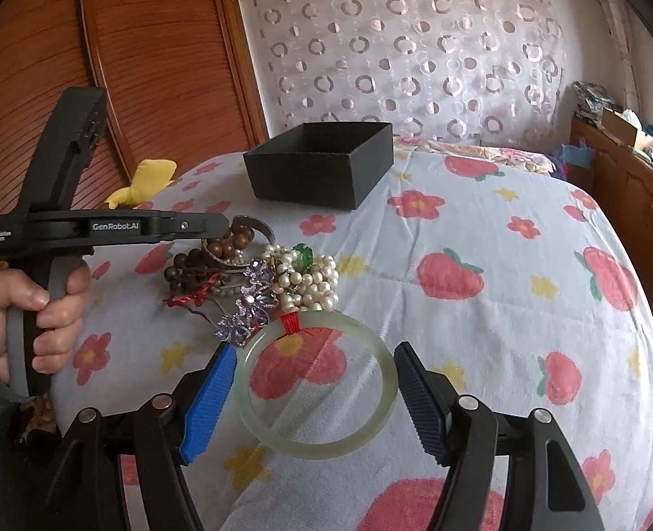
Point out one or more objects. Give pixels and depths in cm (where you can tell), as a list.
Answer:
- yellow plush toy (146, 183): 61.6 cm
- pale green jade bangle (316, 383)
- bedspread (517, 289): 16.0 cm
- wooden headboard (136, 63)

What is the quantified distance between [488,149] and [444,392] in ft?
4.503

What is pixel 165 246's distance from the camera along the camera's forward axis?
0.885ft

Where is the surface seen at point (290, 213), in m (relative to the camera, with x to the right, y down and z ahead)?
(-0.036, -0.053, 0.274)

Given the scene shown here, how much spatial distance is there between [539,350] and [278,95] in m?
2.421

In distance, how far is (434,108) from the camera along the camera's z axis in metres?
1.652

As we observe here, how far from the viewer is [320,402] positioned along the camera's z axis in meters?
0.127

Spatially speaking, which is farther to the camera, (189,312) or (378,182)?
(378,182)

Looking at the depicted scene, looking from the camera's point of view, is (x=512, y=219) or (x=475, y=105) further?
(x=475, y=105)

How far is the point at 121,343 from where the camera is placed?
17.0 centimetres

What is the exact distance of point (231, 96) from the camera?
1.099 meters

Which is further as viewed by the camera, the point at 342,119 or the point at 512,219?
the point at 342,119

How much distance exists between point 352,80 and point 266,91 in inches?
29.24

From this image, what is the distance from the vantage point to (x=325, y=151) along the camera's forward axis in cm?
35.2

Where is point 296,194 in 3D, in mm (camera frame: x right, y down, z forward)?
(-31, -73, 278)

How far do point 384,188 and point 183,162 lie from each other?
97.0 cm

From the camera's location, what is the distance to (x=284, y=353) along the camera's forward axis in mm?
152

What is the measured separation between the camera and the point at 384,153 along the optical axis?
0.290m
